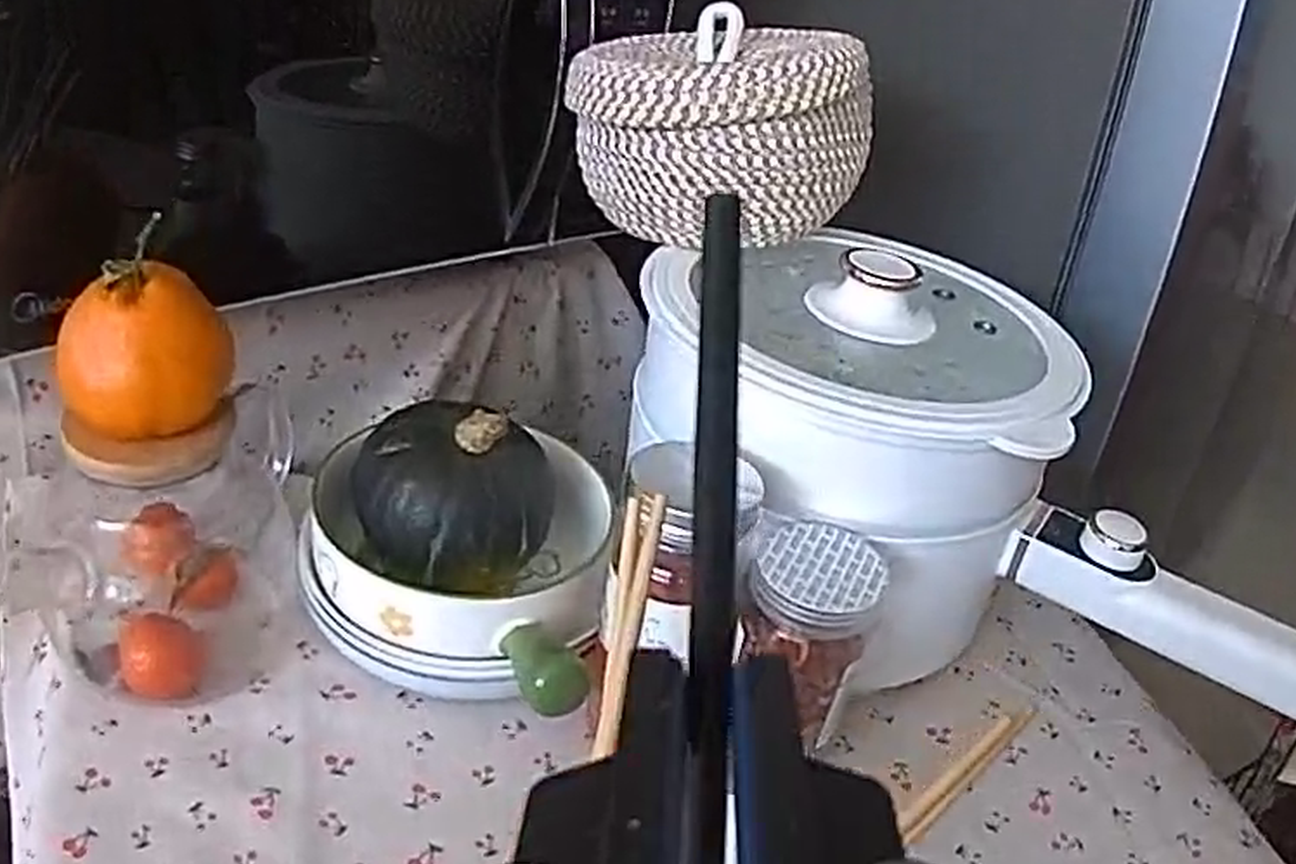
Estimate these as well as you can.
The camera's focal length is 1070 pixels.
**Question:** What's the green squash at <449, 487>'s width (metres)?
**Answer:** 0.097 m

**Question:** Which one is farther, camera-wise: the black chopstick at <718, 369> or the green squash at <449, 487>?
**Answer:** The green squash

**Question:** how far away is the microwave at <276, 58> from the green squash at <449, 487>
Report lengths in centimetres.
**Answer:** 24.0 cm

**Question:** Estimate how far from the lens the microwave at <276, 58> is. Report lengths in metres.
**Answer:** 0.494 m

